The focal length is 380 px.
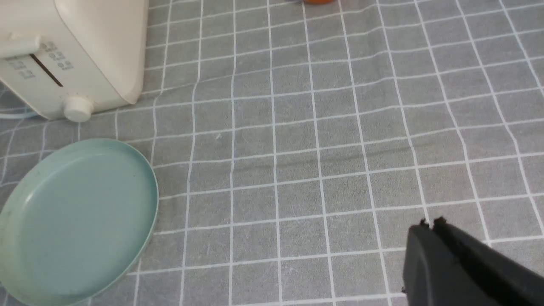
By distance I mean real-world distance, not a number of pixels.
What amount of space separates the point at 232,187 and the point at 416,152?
0.652ft

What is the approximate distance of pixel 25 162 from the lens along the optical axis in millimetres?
485

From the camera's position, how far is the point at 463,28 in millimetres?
466

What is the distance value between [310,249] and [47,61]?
0.329 m

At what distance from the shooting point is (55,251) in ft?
1.366

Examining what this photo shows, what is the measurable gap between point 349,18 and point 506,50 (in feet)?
0.622

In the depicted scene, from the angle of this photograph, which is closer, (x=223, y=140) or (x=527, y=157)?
(x=527, y=157)

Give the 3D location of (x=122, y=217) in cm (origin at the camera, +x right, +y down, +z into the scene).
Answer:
(-17.3, 6.3, 42.5)

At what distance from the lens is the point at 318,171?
0.412 metres

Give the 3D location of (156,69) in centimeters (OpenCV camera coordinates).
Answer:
(-16.9, -12.3, 52.7)

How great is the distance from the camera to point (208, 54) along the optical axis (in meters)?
0.522

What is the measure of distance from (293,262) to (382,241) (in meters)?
0.088

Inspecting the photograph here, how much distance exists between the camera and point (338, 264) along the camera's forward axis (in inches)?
14.37

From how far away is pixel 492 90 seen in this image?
0.421 metres

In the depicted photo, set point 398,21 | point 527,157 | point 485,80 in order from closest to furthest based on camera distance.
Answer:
point 527,157
point 485,80
point 398,21

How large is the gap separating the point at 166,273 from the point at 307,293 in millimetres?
143

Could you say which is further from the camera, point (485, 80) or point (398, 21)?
point (398, 21)

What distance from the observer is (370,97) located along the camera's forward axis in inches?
17.53

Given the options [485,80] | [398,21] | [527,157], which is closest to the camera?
[527,157]

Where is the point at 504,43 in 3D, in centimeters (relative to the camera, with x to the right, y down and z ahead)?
(25.8, -13.4, 44.6)

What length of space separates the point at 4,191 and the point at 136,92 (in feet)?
0.651

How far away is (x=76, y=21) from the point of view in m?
0.372

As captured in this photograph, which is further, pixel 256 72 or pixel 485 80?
pixel 256 72
